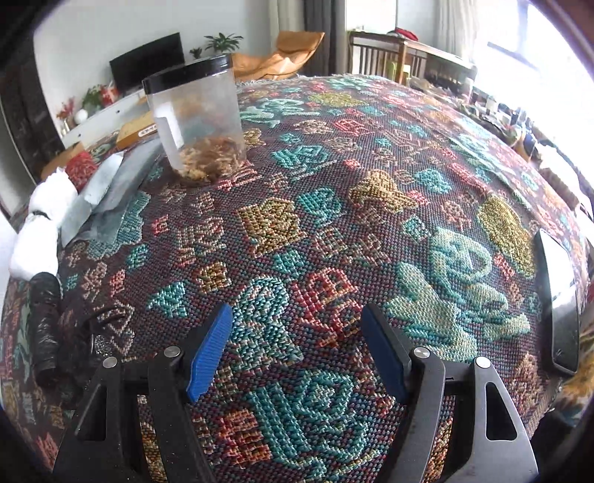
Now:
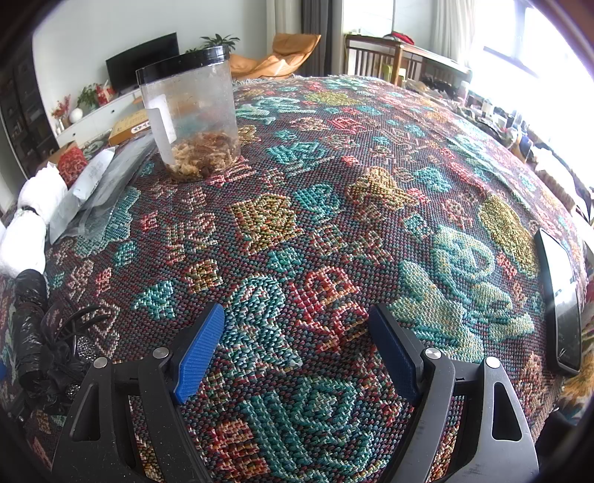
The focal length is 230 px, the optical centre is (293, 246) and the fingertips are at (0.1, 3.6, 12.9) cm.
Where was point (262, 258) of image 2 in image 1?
[267, 260]
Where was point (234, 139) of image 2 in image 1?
[240, 144]
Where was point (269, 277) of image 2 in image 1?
[274, 278]
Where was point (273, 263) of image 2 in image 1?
[277, 265]
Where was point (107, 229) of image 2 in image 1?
[119, 233]
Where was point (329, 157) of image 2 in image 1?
[331, 161]
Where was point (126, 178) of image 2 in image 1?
[135, 182]
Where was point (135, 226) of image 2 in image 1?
[147, 230]
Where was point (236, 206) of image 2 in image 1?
[243, 210]
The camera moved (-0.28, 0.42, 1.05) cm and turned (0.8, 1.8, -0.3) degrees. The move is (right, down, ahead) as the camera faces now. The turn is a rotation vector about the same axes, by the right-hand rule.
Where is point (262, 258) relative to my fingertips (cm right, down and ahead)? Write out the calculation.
Same point in image 1: (267, 260)
Lens distortion: small
With the camera's turn undone = (267, 260) rotated by (-0.8, -1.8, 0.3) degrees = (260, 263)
Shift in y = 263 - 258 = 5 px, too small to triangulate
Depth ≈ 14.4 cm
Right of the camera = (x - centre x) * depth / focal length = (262 - 293) * 14.4 / 230 = -1.9 cm
Down from the camera = (y - centre y) * depth / focal length = (258 - 246) * 14.4 / 230 = 0.8 cm
Offset = (right, down, depth) - fingertips = (-1.9, 0.8, 14.4) - (0.1, 3.6, 12.9) = (-2.0, -2.8, 1.5) cm
Between the fingers? no
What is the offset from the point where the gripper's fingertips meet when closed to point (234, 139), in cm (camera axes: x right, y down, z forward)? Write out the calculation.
Same point in image 1: (240, 144)
Lens distortion: too large to triangulate
Depth ≈ 20.4 cm
Right of the camera ≈ -5.9 cm
Down from the camera ≈ -10.5 cm
Offset = (right, down, depth) - fingertips = (-5.9, -10.5, 20.4) - (0.1, 3.6, 12.9) = (-6.0, -14.1, 7.5) cm
Between the fingers? no
